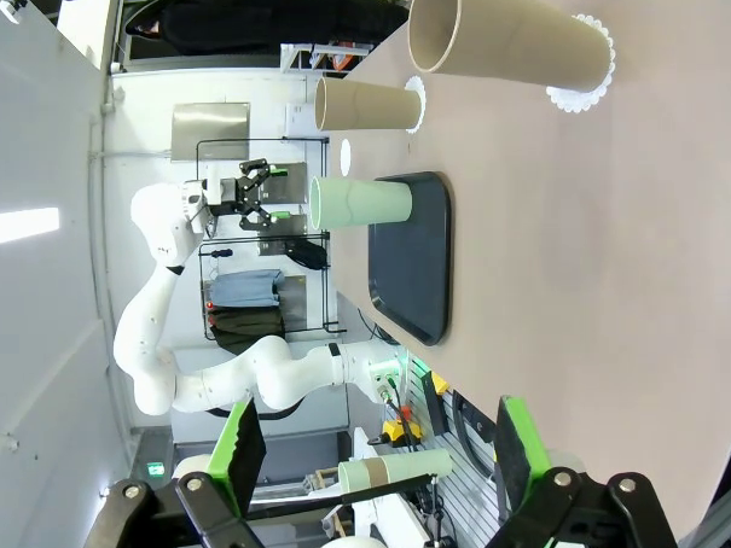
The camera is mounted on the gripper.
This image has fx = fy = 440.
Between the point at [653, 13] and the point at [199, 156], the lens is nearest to the point at [653, 13].
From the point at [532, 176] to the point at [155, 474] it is 17.1 feet.
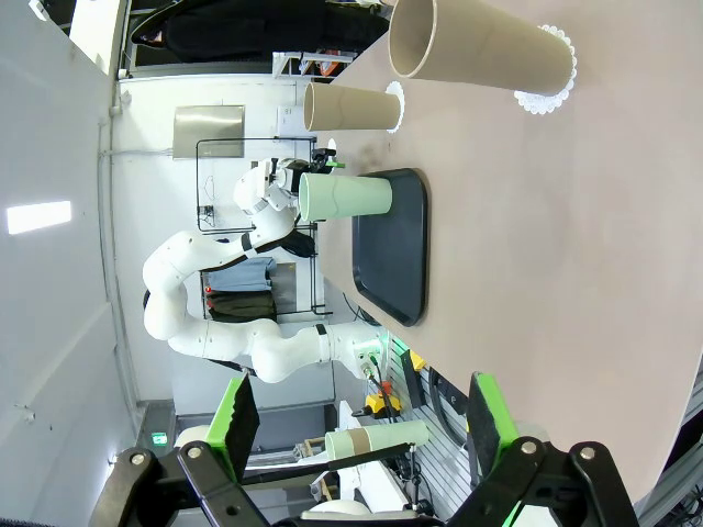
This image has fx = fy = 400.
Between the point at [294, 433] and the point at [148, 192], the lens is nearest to the point at [148, 192].
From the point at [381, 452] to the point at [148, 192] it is 13.4 feet.
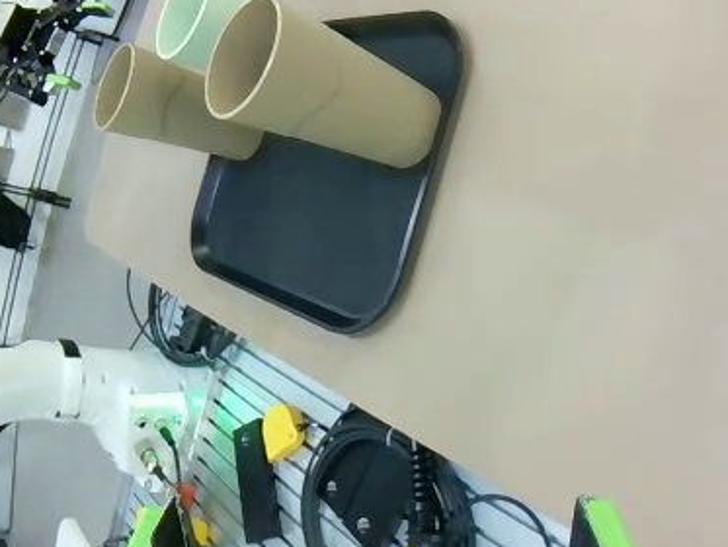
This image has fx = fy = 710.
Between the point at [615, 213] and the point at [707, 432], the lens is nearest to the point at [707, 432].
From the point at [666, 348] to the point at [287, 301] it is 1.1 feet.
